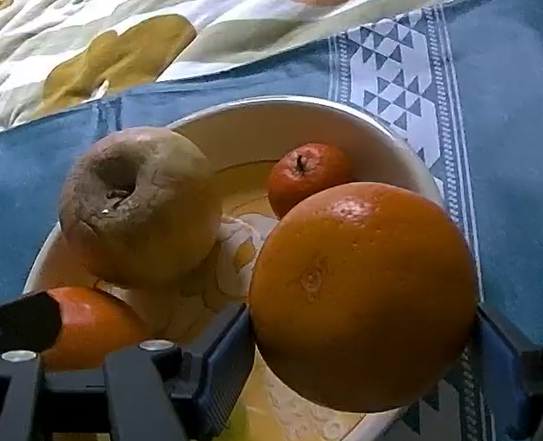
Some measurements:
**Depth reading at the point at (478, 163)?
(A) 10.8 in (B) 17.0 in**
(A) 10.8 in

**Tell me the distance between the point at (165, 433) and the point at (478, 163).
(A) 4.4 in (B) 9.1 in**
(B) 9.1 in

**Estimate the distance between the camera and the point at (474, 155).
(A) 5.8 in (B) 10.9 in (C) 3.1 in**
(B) 10.9 in

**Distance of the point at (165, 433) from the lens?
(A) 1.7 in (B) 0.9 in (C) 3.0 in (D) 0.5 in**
(C) 3.0 in

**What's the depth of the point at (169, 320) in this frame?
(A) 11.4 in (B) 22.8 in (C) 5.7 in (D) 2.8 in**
(A) 11.4 in

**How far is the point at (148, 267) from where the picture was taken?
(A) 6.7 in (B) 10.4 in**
(B) 10.4 in

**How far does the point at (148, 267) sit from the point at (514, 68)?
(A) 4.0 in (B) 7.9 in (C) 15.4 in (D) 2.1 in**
(B) 7.9 in

